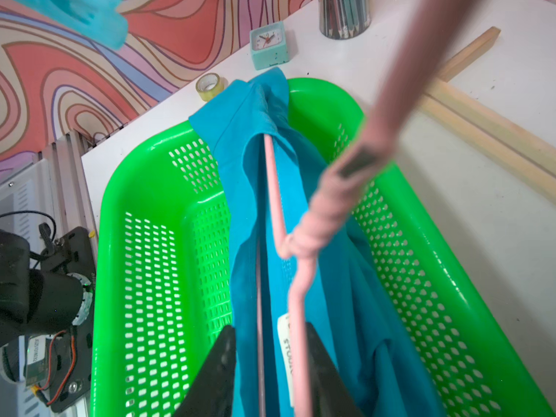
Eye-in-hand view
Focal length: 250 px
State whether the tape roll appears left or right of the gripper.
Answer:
left
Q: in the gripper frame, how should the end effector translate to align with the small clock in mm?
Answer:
left 10 and up 109
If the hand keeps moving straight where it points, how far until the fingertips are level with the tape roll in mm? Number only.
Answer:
395
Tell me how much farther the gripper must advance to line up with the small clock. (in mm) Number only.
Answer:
396
